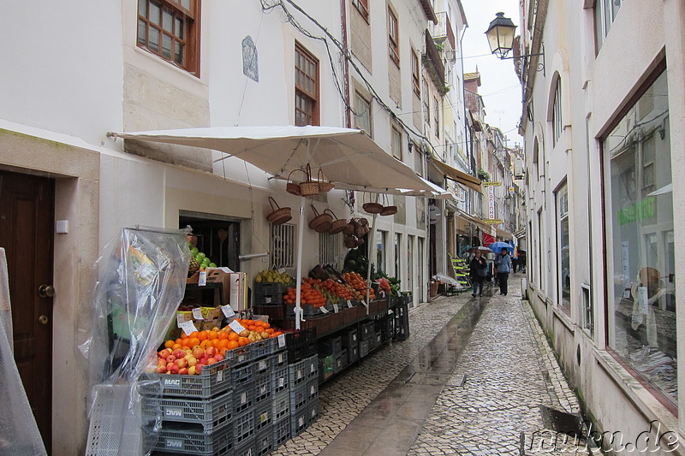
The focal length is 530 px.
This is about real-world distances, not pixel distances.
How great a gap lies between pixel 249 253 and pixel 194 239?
148cm

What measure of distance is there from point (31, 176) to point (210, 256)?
300cm

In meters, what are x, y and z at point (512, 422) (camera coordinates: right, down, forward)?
(1.88, 2.15, 5.82)

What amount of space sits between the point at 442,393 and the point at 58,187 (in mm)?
5182

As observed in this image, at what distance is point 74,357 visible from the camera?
434cm

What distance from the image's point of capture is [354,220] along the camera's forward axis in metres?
10.1

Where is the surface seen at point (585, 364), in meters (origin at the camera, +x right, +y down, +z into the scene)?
(2.78, 1.57, 6.04)

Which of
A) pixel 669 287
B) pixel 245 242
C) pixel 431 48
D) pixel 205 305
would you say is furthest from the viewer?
pixel 431 48

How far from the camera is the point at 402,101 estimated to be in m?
15.9

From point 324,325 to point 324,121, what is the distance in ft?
14.1

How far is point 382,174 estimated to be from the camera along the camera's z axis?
770cm

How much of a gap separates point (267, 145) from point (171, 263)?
6.57ft

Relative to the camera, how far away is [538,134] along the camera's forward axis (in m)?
12.7

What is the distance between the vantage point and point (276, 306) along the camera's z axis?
6.80 m

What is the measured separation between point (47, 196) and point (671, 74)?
4653 millimetres

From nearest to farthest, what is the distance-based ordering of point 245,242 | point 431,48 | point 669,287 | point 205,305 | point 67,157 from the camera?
point 669,287 → point 67,157 → point 205,305 → point 245,242 → point 431,48

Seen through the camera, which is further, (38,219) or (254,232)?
(254,232)

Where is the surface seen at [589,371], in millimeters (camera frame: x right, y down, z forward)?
(2689, 1566, 5730)

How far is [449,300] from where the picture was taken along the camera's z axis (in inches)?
778

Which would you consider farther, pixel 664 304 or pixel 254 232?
pixel 254 232

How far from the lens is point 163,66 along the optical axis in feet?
18.0

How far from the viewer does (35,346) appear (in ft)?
14.1
